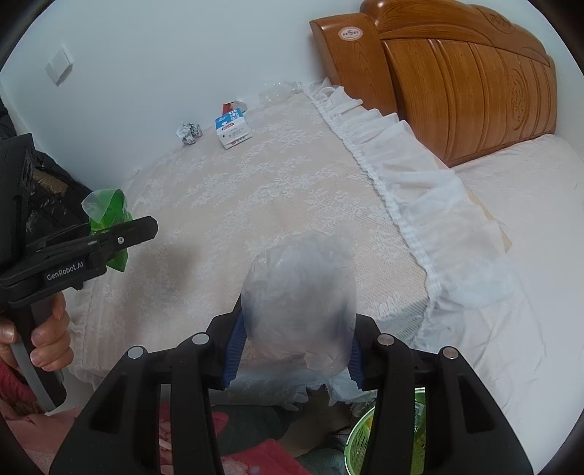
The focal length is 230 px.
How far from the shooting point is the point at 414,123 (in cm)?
45.3

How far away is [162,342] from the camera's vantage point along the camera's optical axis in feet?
0.718

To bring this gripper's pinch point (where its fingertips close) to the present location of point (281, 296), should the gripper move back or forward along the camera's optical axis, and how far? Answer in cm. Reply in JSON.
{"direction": "back", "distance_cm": 2.3}

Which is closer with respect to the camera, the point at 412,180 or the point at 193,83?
the point at 412,180

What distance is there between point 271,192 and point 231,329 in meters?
0.235

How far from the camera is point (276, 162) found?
0.337 m

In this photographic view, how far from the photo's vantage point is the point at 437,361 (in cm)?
6.1

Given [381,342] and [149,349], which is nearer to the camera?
[381,342]

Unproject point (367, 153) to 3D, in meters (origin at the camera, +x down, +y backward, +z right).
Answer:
(-0.117, -0.272, 0.102)

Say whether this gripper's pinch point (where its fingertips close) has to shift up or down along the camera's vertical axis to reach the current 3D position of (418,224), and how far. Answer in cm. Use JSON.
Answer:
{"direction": "up", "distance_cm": 5.3}

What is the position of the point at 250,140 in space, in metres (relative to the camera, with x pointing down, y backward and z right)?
(-0.201, -0.416, -0.082)

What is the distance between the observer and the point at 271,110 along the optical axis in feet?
1.555

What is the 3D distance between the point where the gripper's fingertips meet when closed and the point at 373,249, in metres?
0.110

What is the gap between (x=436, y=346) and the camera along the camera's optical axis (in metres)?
0.222

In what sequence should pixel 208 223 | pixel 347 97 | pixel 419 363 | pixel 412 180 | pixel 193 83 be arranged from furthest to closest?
1. pixel 193 83
2. pixel 347 97
3. pixel 208 223
4. pixel 412 180
5. pixel 419 363

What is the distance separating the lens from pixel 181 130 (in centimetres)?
47.8

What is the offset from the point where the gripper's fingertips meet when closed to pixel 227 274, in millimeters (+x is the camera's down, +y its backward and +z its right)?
(1, -115, -72)

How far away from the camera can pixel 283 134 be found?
385mm

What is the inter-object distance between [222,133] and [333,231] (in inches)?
12.46

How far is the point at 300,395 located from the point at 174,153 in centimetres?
85.5

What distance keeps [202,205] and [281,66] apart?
16.83 inches

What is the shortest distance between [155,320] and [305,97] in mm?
547

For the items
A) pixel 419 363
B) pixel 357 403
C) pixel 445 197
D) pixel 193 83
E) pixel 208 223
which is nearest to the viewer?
pixel 419 363

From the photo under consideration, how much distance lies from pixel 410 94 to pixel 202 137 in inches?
21.47

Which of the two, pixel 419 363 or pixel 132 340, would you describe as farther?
pixel 132 340

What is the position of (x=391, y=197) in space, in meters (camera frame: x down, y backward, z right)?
(-0.047, -0.224, 0.108)

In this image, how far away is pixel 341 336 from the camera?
92 millimetres
